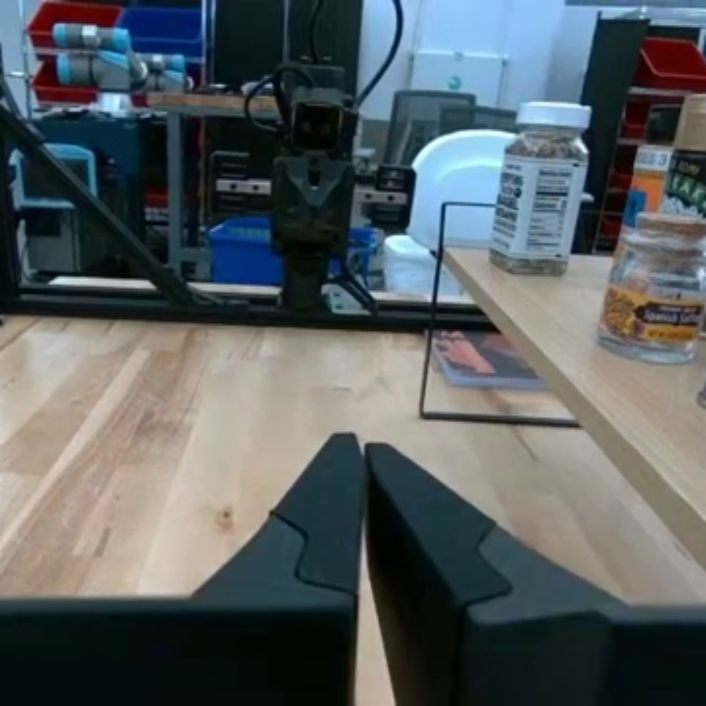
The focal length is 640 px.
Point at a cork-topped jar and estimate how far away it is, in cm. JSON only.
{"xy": [659, 275], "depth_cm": 26.6}
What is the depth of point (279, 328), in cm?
75.6
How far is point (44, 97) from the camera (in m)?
2.544
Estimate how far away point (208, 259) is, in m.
2.677
